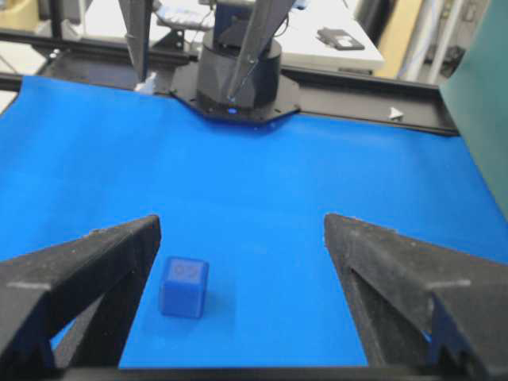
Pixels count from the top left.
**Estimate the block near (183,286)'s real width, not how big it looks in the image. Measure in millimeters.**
Approx. 37 mm.

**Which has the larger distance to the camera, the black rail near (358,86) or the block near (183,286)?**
The black rail.

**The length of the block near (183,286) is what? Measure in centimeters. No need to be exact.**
Approx. 5 cm.

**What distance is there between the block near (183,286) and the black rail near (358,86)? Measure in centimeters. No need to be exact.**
Approx. 60 cm.

